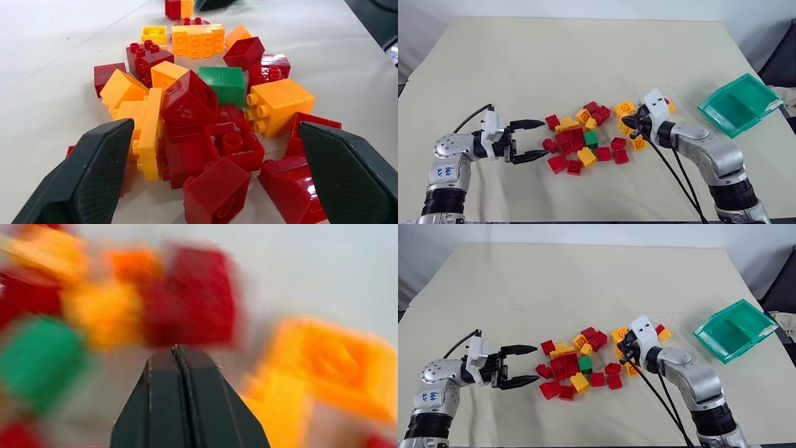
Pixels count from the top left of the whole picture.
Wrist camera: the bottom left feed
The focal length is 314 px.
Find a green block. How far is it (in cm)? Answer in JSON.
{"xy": [37, 364], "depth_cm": 13.7}
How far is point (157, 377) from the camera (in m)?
0.07
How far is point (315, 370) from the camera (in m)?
0.13
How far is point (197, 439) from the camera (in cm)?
6.1
